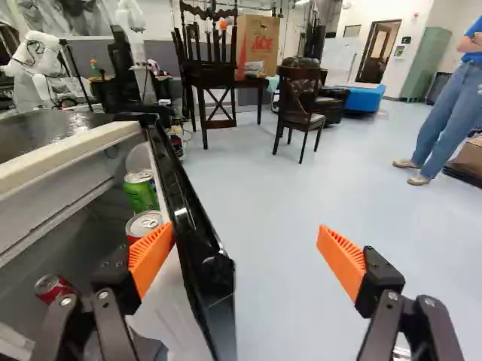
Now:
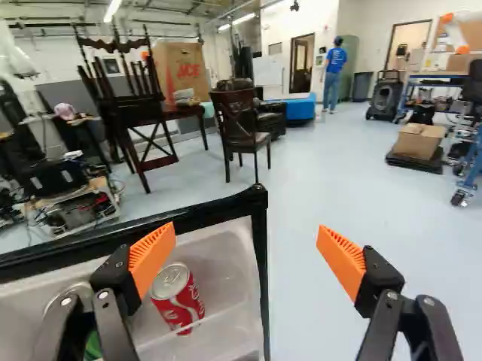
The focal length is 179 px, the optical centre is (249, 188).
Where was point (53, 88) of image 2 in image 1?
[145, 45]
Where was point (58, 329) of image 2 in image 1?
on the gripper
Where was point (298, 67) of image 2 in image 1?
[373, 55]
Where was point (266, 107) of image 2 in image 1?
[326, 92]
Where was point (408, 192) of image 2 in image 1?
[454, 201]
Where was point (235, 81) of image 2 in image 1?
[302, 60]
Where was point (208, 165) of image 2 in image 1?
[259, 136]
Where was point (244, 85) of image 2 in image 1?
[310, 65]
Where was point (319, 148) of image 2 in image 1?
[372, 143]
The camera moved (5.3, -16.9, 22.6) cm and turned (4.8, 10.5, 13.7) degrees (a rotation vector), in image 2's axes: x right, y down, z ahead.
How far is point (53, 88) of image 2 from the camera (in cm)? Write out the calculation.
Match in image 1: (145, 45)
Lens distortion: too large to triangulate
Estimated depth ≈ 225.3 cm
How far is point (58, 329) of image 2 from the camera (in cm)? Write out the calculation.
Match in image 1: it moves with the camera, so can't triangulate
Estimated depth ≈ 8.0 cm
